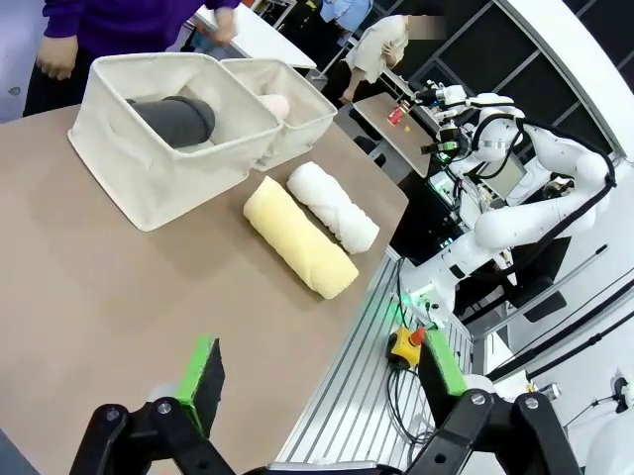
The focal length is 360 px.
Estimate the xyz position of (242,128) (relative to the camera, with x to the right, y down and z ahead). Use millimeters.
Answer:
(-135, -211, 624)

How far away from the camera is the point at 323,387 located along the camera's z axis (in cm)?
68.2

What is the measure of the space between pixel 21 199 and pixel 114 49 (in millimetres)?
515

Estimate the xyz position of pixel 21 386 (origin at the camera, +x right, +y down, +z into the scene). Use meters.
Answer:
(-0.280, 0.136, 0.237)

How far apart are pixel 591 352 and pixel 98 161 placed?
273.4 centimetres

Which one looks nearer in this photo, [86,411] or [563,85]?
[86,411]

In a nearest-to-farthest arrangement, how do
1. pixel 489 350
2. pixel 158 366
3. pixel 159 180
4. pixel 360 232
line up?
pixel 158 366 → pixel 159 180 → pixel 360 232 → pixel 489 350

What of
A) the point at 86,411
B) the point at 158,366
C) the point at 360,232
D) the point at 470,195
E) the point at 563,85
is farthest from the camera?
the point at 563,85

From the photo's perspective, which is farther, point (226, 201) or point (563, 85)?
point (563, 85)

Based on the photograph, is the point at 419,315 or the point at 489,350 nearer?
the point at 419,315

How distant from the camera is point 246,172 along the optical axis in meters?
0.647

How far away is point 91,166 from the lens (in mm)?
428

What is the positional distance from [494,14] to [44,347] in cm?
478.7

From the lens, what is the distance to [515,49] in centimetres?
336.7

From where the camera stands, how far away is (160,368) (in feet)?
1.163

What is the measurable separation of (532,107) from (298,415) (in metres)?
4.505

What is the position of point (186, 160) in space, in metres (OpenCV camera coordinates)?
(-0.150, -0.096, 0.391)

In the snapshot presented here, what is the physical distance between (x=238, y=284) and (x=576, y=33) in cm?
448.4

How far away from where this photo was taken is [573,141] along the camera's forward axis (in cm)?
81.7

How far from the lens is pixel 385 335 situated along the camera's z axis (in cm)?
90.9

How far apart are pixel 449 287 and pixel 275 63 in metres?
0.811

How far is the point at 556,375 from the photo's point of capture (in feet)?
6.559

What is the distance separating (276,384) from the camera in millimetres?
442
